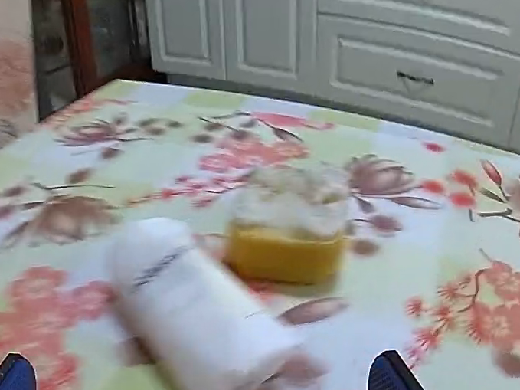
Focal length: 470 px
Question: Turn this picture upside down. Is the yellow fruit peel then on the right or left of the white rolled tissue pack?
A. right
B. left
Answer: B

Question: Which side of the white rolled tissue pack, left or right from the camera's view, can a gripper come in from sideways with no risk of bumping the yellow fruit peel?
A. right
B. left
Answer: B

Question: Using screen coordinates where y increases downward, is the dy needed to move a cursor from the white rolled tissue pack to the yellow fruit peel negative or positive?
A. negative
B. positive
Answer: A

